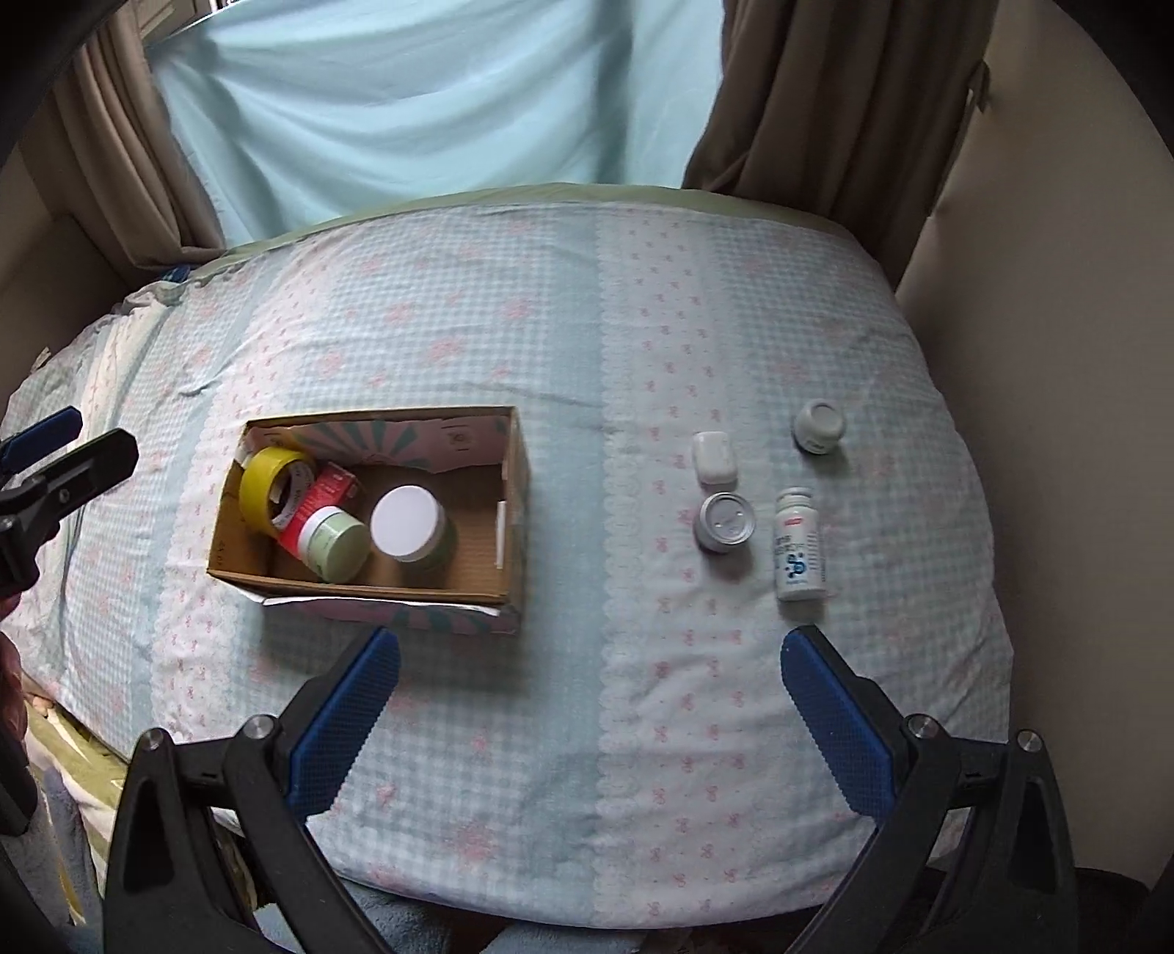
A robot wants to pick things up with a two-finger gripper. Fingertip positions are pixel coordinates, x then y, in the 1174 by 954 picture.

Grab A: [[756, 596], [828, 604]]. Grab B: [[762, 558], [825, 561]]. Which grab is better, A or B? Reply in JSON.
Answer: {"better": "B", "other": "off_balance"}

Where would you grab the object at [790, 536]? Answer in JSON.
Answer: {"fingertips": [[759, 550], [825, 550]]}

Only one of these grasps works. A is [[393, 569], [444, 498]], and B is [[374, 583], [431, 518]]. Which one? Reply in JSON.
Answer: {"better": "A", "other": "finger_hits_object"}

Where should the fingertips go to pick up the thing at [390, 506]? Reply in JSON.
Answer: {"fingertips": [[387, 567], [445, 497]]}

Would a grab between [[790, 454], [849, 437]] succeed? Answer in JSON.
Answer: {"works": true}

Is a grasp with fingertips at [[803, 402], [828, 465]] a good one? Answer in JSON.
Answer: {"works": true}

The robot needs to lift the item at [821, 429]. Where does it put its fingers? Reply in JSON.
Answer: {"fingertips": [[789, 411], [839, 454]]}

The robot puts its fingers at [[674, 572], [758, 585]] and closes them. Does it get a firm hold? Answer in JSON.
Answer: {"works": false, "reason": "misses"}

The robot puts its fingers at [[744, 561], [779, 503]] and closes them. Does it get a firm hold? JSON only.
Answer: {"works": false, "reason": "slips"}

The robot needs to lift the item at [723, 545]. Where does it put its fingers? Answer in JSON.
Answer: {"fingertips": [[690, 507], [749, 551]]}

